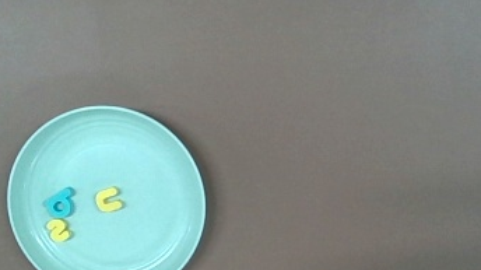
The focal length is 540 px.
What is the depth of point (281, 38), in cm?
52.7
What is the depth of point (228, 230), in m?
0.568
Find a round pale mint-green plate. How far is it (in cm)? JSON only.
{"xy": [125, 252], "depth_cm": 57.1}
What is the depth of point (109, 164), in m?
0.552
